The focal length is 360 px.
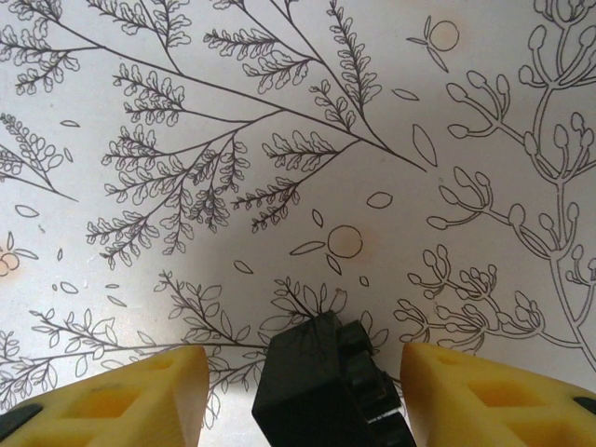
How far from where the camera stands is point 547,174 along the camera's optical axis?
0.089 m

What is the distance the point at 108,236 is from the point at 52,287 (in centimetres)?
2.3

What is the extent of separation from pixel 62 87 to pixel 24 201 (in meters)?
0.033

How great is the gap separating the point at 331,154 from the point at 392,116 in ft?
0.057

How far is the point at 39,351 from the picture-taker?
4.12 inches

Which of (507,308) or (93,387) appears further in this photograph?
(507,308)

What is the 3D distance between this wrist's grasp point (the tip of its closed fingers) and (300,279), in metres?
0.021

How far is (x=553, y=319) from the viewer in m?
0.095

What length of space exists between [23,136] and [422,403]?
119 millimetres

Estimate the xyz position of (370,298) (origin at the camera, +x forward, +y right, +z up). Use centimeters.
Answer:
(9.7, 1.8, -2.0)

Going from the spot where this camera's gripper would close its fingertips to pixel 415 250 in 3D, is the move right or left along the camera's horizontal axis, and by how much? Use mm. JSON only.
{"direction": "right", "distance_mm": 29}

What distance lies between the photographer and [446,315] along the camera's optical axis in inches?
3.79

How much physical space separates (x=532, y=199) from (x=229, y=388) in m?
0.095

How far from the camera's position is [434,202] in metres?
0.092

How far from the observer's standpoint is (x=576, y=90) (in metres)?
0.085

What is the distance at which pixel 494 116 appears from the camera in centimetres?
8.8

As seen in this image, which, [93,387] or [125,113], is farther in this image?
[125,113]

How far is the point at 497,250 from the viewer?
0.093 metres

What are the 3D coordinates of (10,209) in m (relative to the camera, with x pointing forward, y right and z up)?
(0.098, -0.079, 0.004)

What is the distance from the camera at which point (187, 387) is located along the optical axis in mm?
78

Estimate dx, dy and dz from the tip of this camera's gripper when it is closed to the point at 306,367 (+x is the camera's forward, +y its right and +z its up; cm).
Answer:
(-1.8, 0.0, 0.6)

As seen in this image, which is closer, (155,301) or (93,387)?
(93,387)

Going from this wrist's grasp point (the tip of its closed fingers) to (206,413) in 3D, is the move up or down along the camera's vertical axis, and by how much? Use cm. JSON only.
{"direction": "down", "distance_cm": 2.0}

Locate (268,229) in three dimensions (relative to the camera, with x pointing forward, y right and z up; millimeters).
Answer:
(95, -8, -2)

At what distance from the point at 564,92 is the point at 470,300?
2.18 inches
